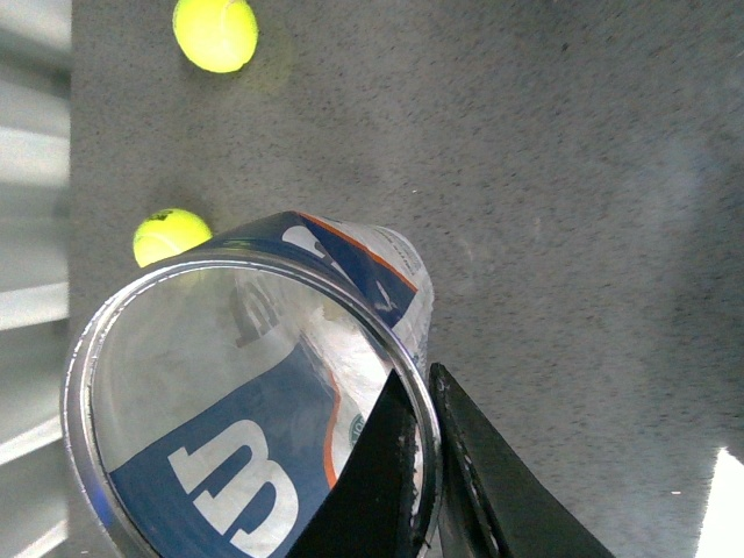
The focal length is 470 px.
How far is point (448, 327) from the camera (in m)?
0.381
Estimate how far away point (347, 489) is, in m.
0.065
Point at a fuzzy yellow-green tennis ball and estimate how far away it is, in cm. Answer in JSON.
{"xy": [215, 31], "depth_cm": 36.4}
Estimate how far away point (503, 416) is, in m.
0.376
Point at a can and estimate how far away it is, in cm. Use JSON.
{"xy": [226, 378], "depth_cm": 12.6}
